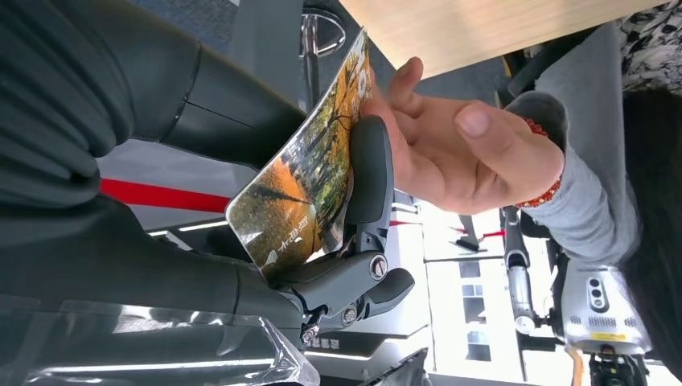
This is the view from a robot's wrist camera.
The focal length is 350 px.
**Measured from the camera, is point (421,293) farther than point (335,59)? Answer yes or no.**
yes

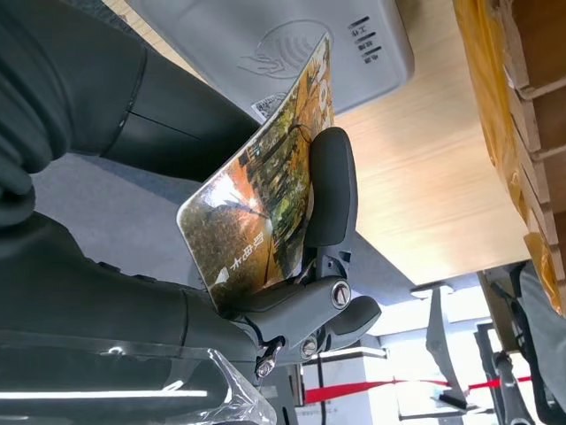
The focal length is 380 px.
**Measured from the camera, is point (311,34) farther than point (279,390)? Answer yes or no.**
no

